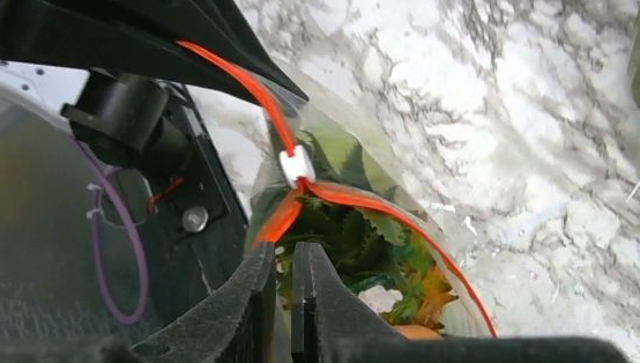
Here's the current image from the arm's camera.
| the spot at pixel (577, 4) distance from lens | 486mm |
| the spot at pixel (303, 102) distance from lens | 233mm |
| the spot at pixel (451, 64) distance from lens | 505mm |
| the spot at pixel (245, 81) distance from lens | 213mm |
